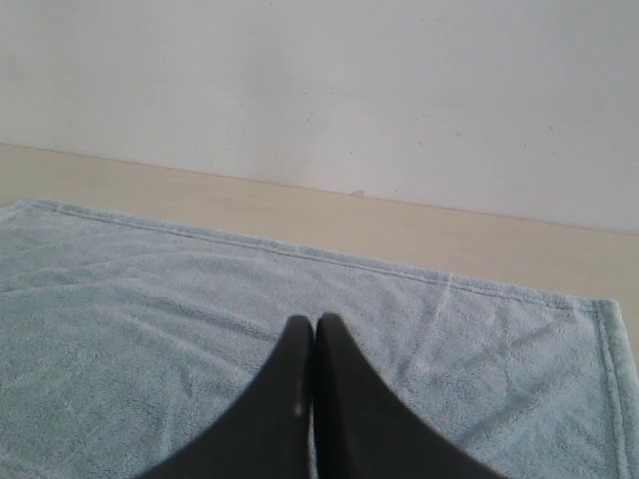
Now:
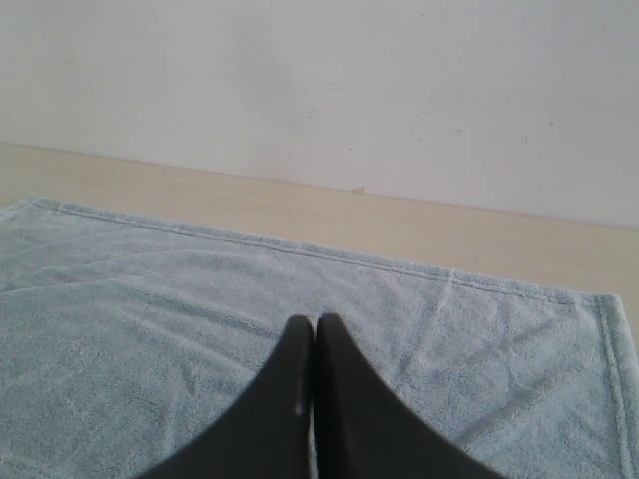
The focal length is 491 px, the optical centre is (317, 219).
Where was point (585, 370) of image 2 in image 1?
[583, 375]
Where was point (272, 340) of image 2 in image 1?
[270, 343]
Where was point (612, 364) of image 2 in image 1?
[610, 369]
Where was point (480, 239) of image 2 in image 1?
[479, 243]
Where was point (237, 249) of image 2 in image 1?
[235, 252]
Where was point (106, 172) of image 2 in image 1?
[105, 173]
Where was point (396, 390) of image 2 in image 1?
[396, 393]
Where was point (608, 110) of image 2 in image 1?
[607, 115]
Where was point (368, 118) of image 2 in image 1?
[368, 121]
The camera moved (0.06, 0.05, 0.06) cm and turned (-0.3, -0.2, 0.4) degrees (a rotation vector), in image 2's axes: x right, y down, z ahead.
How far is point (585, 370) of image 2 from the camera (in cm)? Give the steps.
In image 1: (583, 375)
Lens distortion: small
Corrected for the turn = (583, 375) rotated by (0.3, 0.2, -0.4) degrees = (586, 371)
Parallax in x = 586 - 585 = 1 px, too small to triangulate
Depth by eye: about 38.1 cm
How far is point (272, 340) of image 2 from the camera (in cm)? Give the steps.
In image 1: (270, 343)
Lens distortion: small
Corrected for the turn = (270, 343) rotated by (0.3, 0.2, -0.4) degrees = (273, 341)
Parallax in x = 273 - 272 = 1 px, too small to triangulate
Depth by eye: about 42.4 cm
